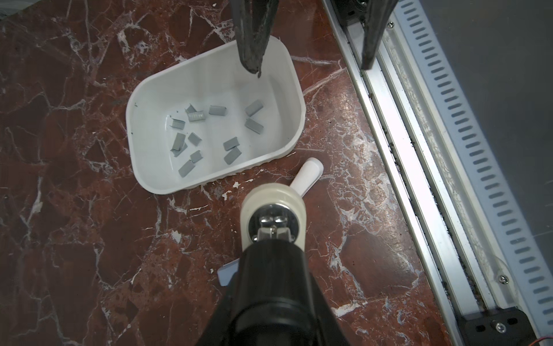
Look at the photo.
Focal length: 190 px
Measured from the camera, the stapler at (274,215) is 100 mm away.
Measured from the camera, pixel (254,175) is 307 mm away.
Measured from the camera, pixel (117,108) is 366 mm away.
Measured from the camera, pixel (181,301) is 298 mm away.
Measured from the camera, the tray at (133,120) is 285 mm away.
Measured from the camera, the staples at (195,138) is 326 mm away.
